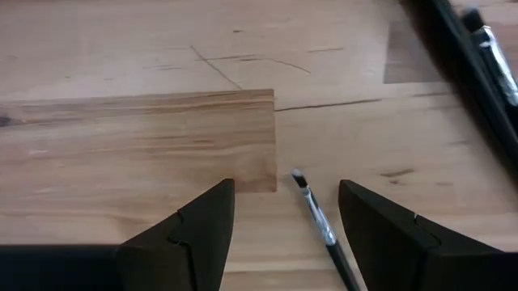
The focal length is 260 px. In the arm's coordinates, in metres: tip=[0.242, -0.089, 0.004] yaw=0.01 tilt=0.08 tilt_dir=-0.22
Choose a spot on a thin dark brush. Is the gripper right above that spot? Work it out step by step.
Thin dark brush: pixel (317, 220)
Where the gripper would land: (280, 178)
Error right in the picture ≈ 0.019 m
Error up in the picture ≈ -0.022 m
Picture right, in the arm's axes = (cos(yaw), sin(yaw)) = (cos(0.01), sin(0.01)) = (1.000, 0.010)
Picture up, in the arm's axes = (-sin(yaw), cos(yaw)) = (-0.010, 1.000)
Move = error right * picture right + error up * picture up = 0.019 * (1.000, 0.010) + (-0.022) * (-0.010, 1.000) = (0.019, -0.022) m
New position = tip + move = (0.242, -0.089) + (0.019, -0.022) = (0.261, -0.111) m
Length of the move = sqrt(0.019^2 + (-0.022)^2) = 0.029 m
Lined up (within 0.02 m)? 0.029 >= 0.02, so no
